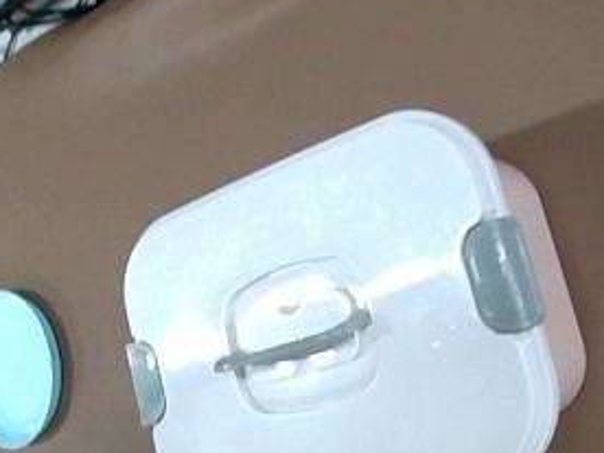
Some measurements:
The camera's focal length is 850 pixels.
checking depth order, point <353, 416> or point <535, 438> nearer the camera?
1: point <353, 416>
2: point <535, 438>
2
checking depth order, point <570, 193> or point <1, 75> nearer the camera?
1: point <570, 193>
2: point <1, 75>
1
checking depth order, point <68, 432> or point <233, 335> nearer the camera?
1: point <233, 335>
2: point <68, 432>
1
What is the direct line distance between point <570, 193> and point <353, 416>?
1: 4.7 inches
2: 9.0 inches
2
How far is point <112, 180> from where the picture was taken?
1: 51.3 inches
2: 36.2 inches
3: 25.6 inches
2
